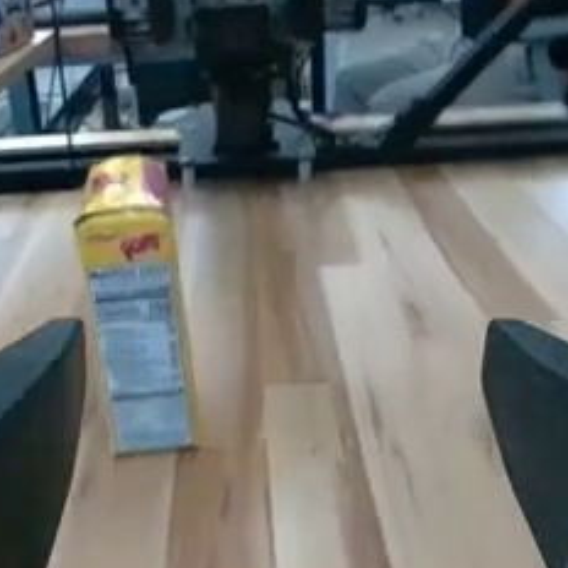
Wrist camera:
Query: the yellow box near (133, 302) how wide
[centimeters] Return JSON.
Result: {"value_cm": 3.9}
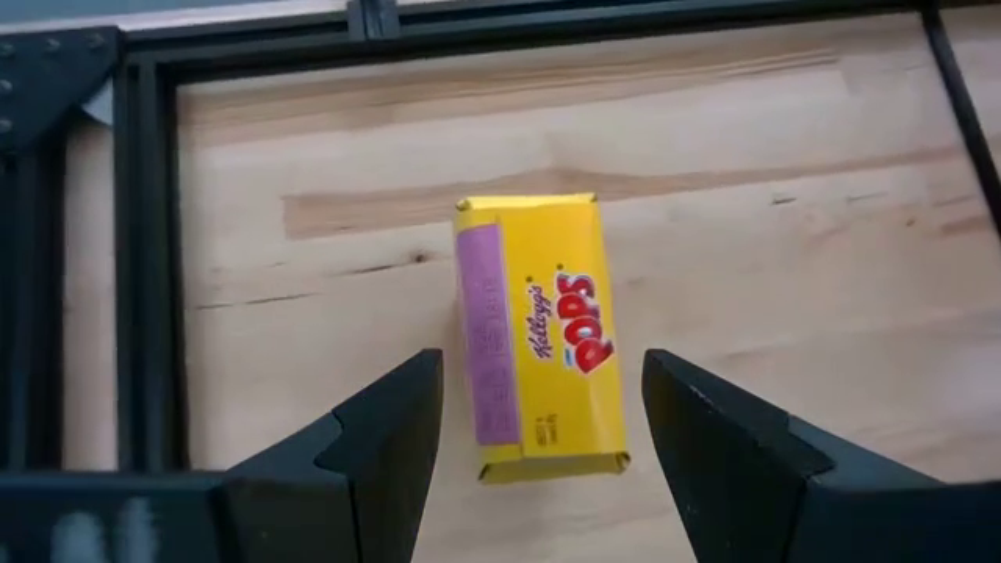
Query: the yellow cereal box near (538, 338) how wide
[centimeters] Return JSON.
Result: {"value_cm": 3.8}
